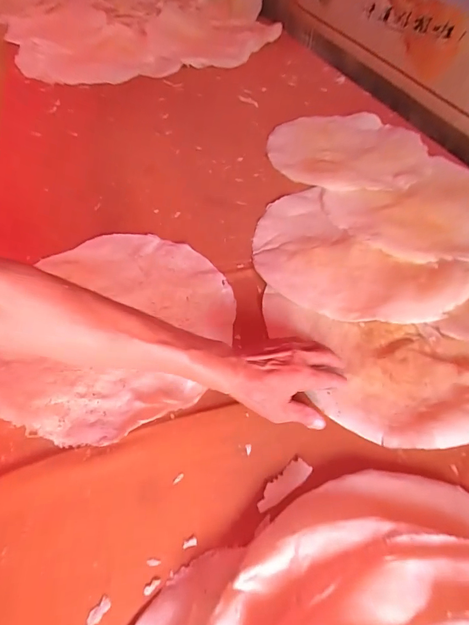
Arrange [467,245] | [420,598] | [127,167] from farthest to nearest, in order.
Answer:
[127,167]
[467,245]
[420,598]

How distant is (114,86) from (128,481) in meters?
1.08

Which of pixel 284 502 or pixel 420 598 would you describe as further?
pixel 284 502

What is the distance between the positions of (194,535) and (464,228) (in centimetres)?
67.7

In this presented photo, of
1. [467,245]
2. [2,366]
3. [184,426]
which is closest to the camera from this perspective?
[184,426]

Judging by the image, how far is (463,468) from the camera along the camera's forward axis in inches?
16.04

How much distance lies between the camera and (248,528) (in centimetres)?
36.2

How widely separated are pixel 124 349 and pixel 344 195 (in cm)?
57.0

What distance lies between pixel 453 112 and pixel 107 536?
40.09 inches

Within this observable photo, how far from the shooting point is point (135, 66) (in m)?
1.14

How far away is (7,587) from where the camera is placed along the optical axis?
1.062ft

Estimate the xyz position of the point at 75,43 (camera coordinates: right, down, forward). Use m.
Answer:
(-0.496, -0.840, 1.117)

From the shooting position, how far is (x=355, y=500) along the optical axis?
366mm

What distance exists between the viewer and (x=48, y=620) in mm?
312

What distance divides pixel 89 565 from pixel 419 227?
27.67 inches

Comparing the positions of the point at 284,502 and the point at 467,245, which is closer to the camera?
the point at 284,502

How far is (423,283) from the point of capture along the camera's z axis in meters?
0.56

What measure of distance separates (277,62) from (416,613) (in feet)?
4.46

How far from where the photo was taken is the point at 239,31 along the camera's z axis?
133.5 cm

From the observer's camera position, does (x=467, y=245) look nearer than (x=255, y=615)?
No

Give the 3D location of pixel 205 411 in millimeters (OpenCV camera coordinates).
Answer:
(-35, 121, 439)

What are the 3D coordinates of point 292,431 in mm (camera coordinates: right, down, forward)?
(69, 141, 422)

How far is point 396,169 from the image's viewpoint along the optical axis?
0.79 m
